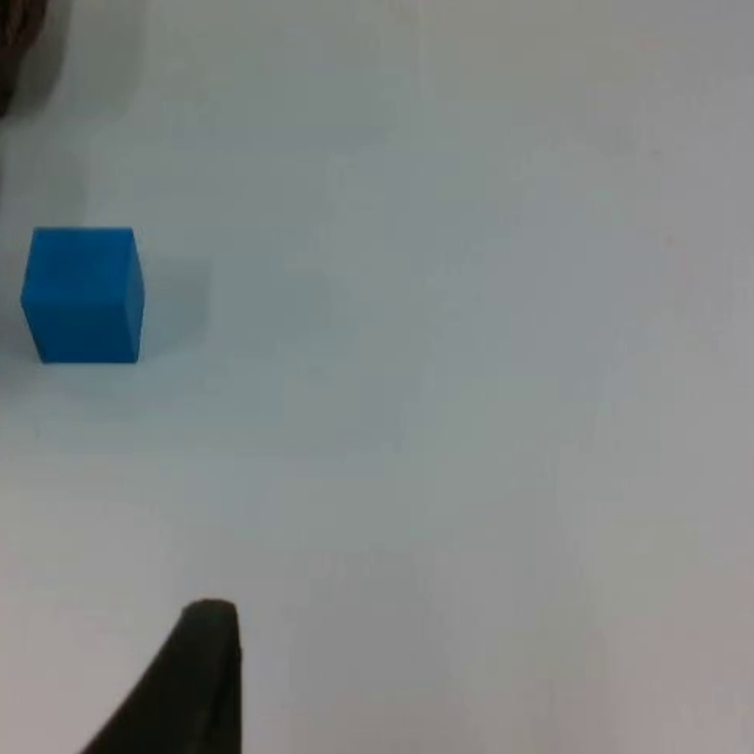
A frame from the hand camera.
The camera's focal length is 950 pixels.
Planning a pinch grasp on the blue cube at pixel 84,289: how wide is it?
62 mm

